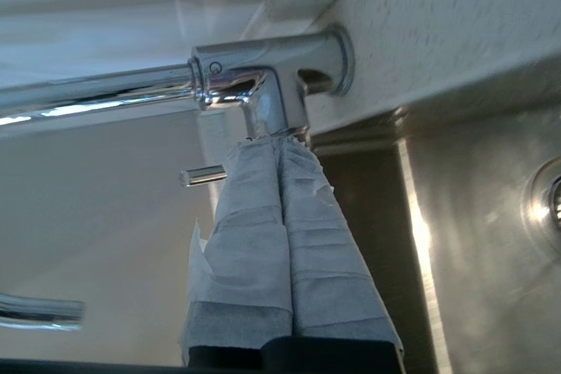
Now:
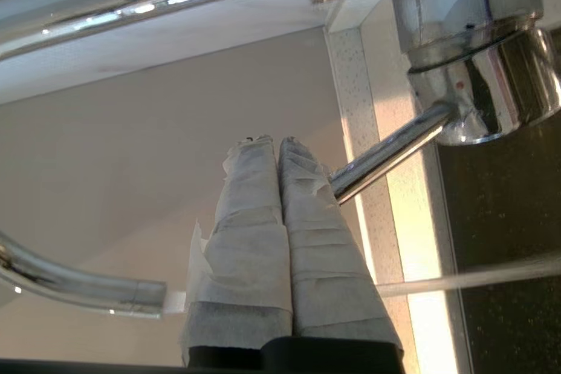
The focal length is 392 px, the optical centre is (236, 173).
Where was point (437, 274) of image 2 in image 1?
hidden
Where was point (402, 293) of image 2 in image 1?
hidden
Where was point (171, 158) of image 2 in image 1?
[61, 221]
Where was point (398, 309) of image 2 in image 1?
hidden
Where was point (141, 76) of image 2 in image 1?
[37, 146]
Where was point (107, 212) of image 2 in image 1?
out of view
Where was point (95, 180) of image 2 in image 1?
out of view
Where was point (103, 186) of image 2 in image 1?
out of view
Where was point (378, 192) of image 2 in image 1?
hidden
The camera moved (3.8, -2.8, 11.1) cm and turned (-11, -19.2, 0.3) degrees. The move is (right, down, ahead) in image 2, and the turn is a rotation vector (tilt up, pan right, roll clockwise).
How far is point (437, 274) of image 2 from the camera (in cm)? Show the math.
Same point in image 1: hidden, so can't triangulate
Estimated depth ≈ 42.2 cm
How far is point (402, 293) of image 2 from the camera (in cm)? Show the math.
Same point in image 1: hidden, so can't triangulate
Estimated depth ≈ 57.0 cm
